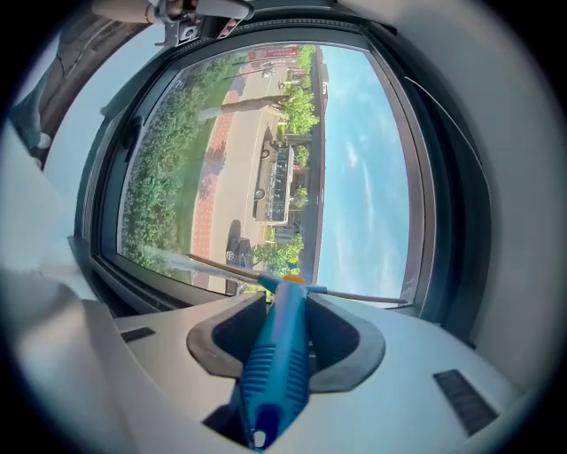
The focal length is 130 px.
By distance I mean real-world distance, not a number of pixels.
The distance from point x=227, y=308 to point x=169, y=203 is 4.46 metres.
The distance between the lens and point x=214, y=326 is 0.05 metres.
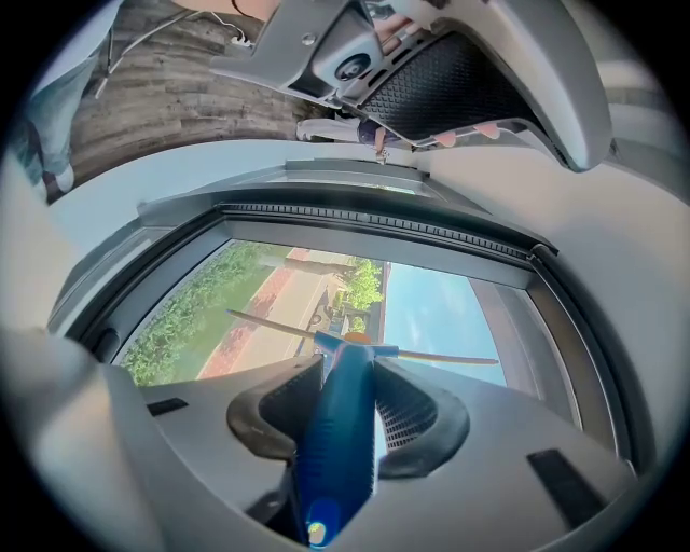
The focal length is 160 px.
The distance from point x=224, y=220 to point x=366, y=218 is 0.34 metres.
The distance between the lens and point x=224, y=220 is 0.33 metres.
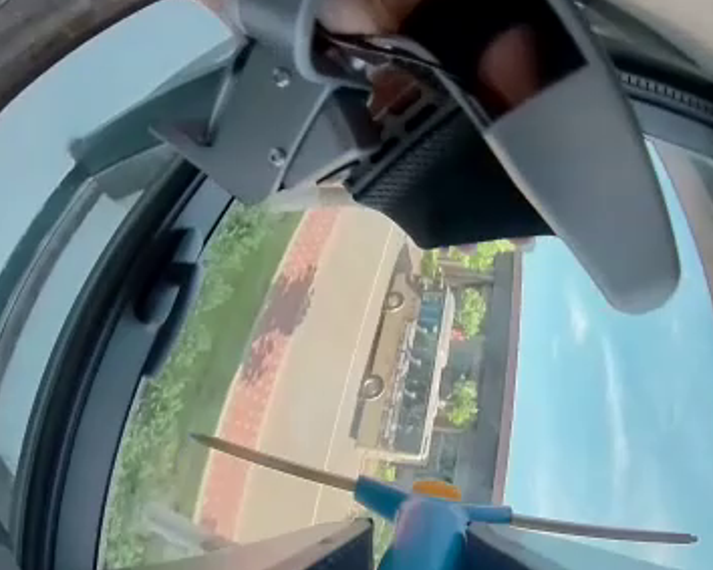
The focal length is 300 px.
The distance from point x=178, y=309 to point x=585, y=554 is 0.37 metres.
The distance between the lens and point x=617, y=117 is 0.06 metres.
